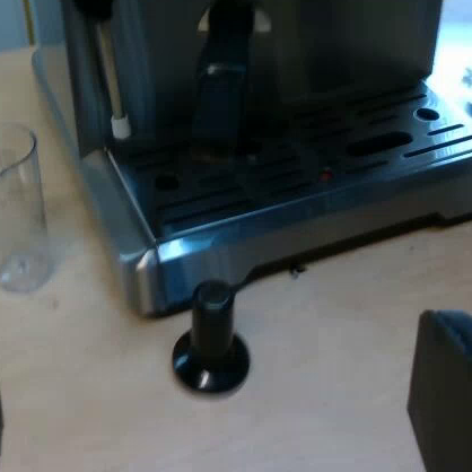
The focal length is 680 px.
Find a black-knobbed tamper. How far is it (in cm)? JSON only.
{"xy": [210, 358], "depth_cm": 41.7}
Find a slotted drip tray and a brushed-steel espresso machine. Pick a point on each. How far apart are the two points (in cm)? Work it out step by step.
Slotted drip tray: at (395, 132), depth ≈ 52.8 cm
Brushed-steel espresso machine: at (253, 122), depth ≈ 53.9 cm
Gap across the image ≈ 10.8 cm
Depth gap = 53.9 - 52.8 = 1.1 cm
Total distance = sqrt(gap across the image^2 + depth gap^2) = sqrt(10.8^2 + 1.1^2) = 10.9 cm
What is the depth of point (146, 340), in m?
0.45
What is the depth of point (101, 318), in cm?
46.7
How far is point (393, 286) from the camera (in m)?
0.49
